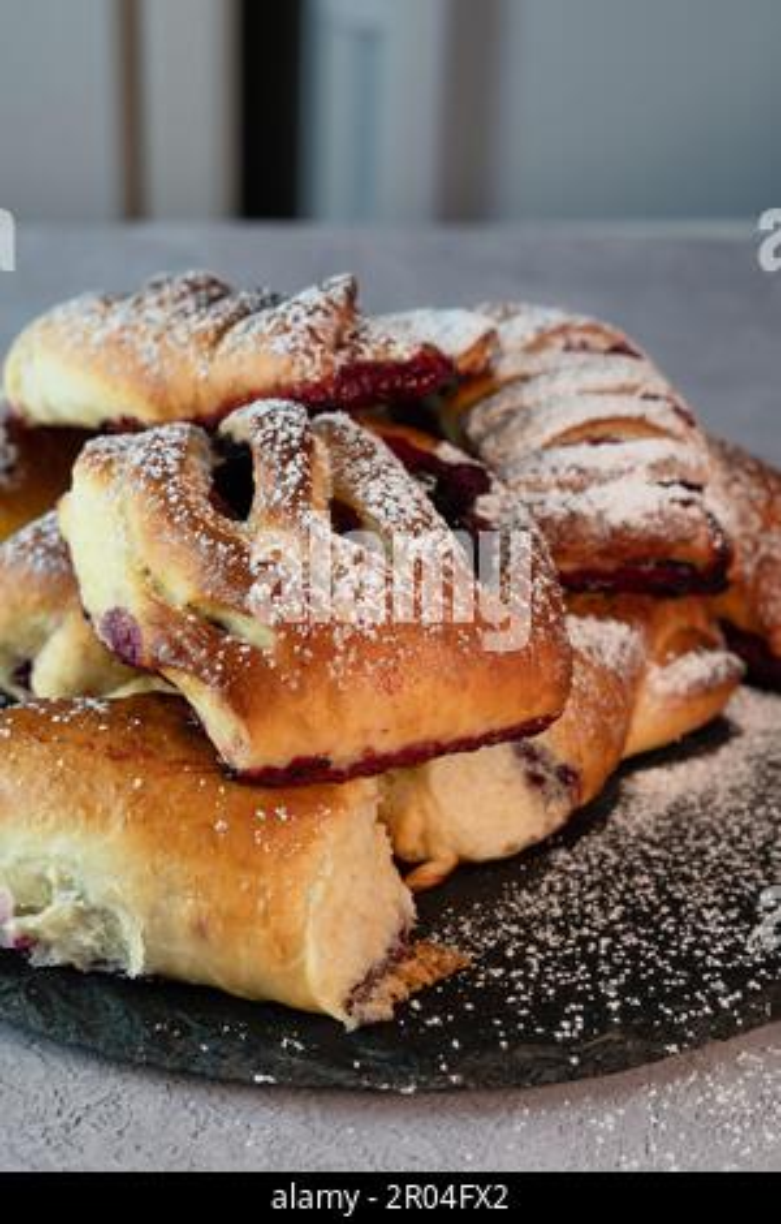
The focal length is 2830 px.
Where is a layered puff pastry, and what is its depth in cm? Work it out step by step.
Location: (274, 631)
Endpoints: (71, 490), (561, 709)
Size in pixels = sqrt((561 - 71)^2 + (709 - 490)^2) = 537 px
Physical size: about 10.5 cm
Depth = focal length * physical size / size in pixels = 2830 * 10.5 / 537 = 55.3 cm
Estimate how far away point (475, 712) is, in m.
0.554
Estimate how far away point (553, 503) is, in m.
0.642
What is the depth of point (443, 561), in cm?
56.3
